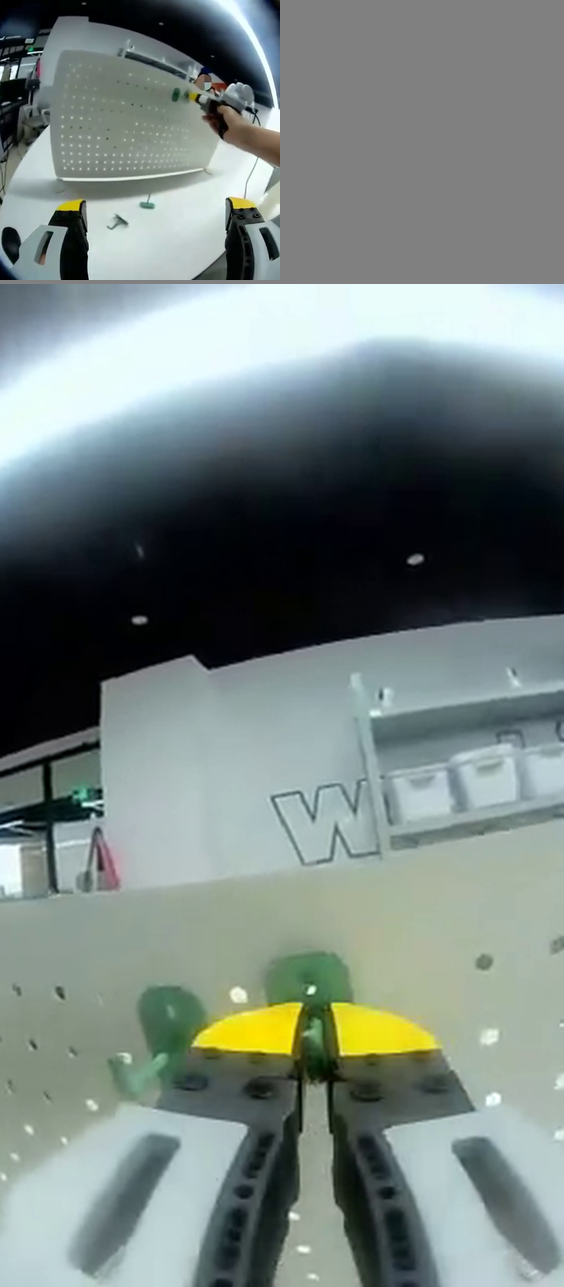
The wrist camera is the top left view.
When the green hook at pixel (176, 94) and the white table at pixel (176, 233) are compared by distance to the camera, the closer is the white table.
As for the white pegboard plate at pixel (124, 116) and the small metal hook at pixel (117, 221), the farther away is the white pegboard plate.
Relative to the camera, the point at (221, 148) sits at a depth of 111.9 centimeters.
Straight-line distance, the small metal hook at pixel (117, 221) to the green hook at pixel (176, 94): 39.5 centimeters.
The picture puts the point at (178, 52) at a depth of 264.4 centimeters.
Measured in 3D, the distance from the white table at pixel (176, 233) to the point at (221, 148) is 118.1 centimeters.
